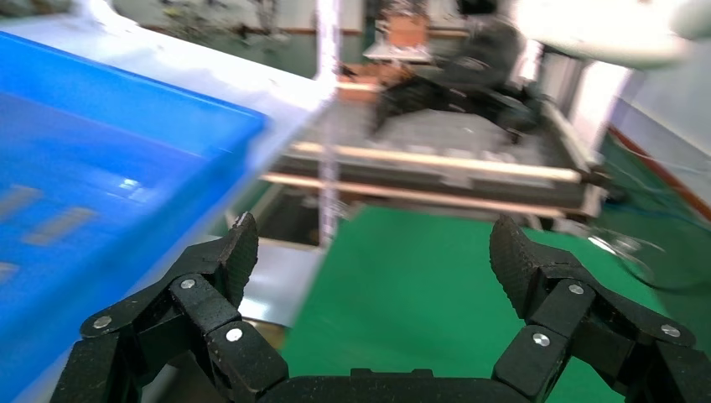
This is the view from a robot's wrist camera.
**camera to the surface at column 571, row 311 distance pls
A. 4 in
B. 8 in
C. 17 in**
A.

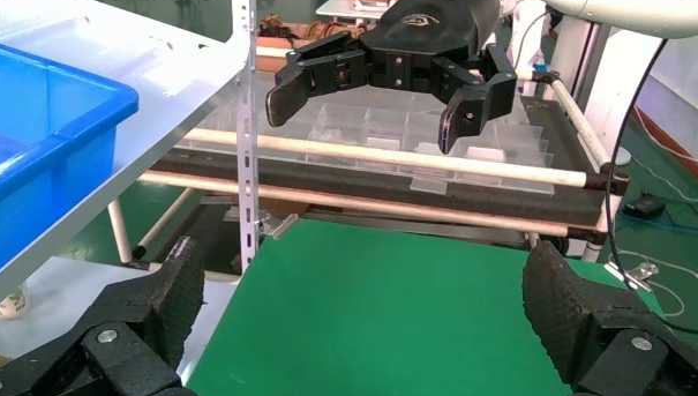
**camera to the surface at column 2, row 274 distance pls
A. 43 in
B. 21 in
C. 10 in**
C.

